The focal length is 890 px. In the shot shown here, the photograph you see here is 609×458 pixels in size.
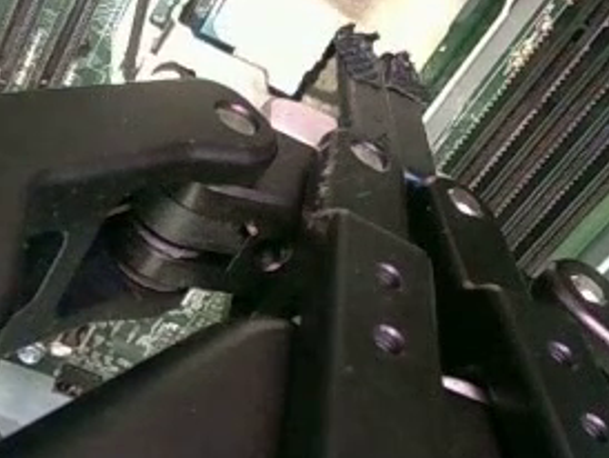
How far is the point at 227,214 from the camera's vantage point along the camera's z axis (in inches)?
4.30

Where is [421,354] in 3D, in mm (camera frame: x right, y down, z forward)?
(11, 12, 85)

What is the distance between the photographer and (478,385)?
97mm

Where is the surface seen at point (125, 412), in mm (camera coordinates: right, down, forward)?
(-14, 14, 70)

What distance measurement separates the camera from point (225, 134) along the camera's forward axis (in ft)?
0.355

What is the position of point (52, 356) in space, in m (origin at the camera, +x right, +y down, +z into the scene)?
(-0.071, 0.036, 0.251)

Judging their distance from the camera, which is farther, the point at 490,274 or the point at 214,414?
the point at 490,274

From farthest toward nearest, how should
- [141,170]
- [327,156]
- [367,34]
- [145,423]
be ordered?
[367,34]
[327,156]
[141,170]
[145,423]

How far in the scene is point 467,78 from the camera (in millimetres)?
193

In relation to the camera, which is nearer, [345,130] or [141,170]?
[141,170]

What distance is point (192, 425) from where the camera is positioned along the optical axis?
72 millimetres

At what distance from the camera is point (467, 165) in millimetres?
208

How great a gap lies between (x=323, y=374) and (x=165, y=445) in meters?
0.015

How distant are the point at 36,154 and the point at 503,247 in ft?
0.211

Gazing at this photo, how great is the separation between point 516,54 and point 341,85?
5.7 centimetres

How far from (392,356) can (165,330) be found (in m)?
0.170

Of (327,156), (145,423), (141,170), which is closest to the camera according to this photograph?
(145,423)

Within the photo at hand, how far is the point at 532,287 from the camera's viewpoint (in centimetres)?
12.2

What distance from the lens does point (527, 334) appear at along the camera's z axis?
0.097m

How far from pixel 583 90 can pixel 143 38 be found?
9.8 cm

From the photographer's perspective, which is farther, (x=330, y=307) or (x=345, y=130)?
(x=345, y=130)

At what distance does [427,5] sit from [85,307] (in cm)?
10.5

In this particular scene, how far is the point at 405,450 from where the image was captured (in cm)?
7.2
